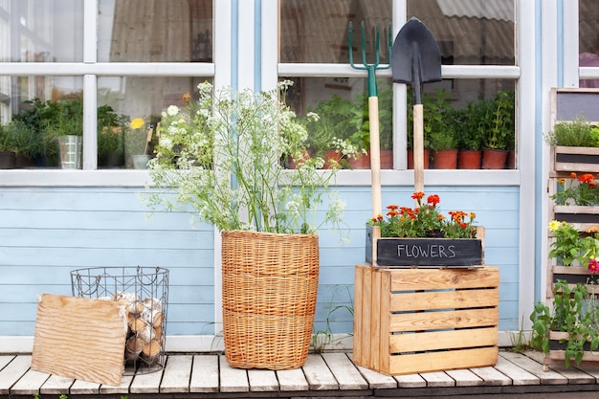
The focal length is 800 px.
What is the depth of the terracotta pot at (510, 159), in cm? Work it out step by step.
Opposite edges: (511, 150), (510, 169)
Actual span ≈ 10.1 cm
Span in the image = √((511 − 510)² + (169 − 150)²) = 19 px
Depth = focal length × actual span / span in the image = 800 × 10.1 / 19 = 425.3 cm
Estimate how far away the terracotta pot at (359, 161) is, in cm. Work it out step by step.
Opposite edges: (348, 161), (370, 161)
Actual span ≈ 11.4 cm
Span in the image = 370 − 348 = 22 px
Depth = focal length × actual span / span in the image = 800 × 11.4 / 22 = 414.5 cm
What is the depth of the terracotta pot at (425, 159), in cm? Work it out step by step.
Opposite edges: (407, 159), (429, 159)
Actual span ≈ 11.5 cm
Span in the image = 429 − 407 = 22 px
Depth = focal length × actual span / span in the image = 800 × 11.5 / 22 = 418.2 cm
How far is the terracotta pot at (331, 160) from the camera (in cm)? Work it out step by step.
Opposite edges: (330, 149), (330, 169)
Actual span ≈ 10.0 cm
Span in the image = 169 − 149 = 20 px
Depth = focal length × actual span / span in the image = 800 × 10.0 / 20 = 400.0 cm
